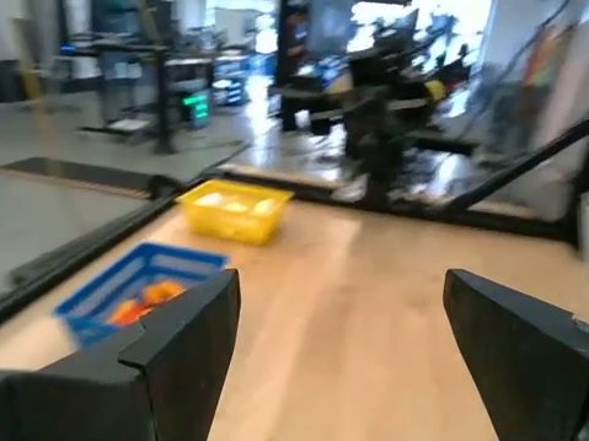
How far must I push the gripper forward so the fingertips line up with the blue plastic basket seen at <154, 263> in mm? No need to be exact. Leave out the unit.
Answer: 335
In which lateral direction, left or right, does the blue plastic basket seen at <154, 263> sit relative to the gripper?
Answer: left
